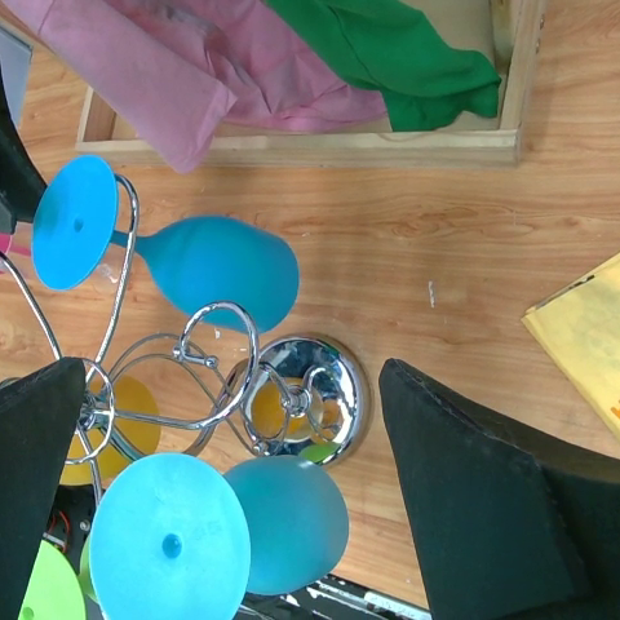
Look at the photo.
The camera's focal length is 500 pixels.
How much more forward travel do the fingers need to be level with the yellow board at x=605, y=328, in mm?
about 172 mm
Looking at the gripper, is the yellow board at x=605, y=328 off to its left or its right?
right
